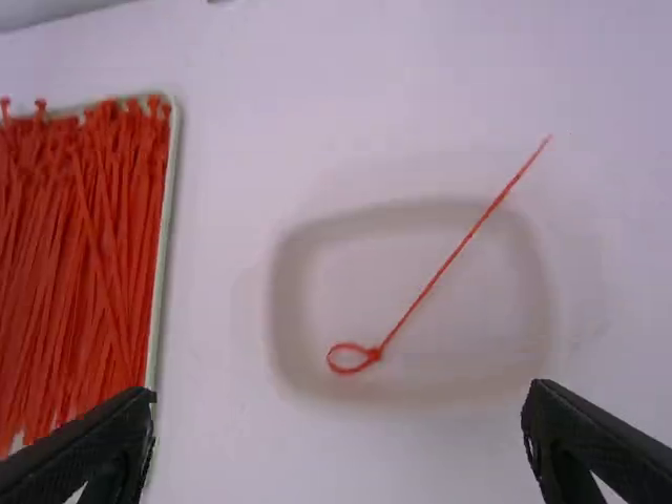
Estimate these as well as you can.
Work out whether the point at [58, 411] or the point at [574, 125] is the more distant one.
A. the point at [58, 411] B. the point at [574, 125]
A. the point at [58, 411]
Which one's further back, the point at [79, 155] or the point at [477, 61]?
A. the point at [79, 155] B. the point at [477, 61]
A. the point at [79, 155]
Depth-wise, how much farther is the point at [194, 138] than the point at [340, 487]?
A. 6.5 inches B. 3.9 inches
B. 3.9 inches
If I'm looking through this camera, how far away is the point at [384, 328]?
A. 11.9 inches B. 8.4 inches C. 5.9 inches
A. 11.9 inches
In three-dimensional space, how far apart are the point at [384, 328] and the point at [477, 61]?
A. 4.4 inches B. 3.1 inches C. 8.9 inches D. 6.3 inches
C. 8.9 inches
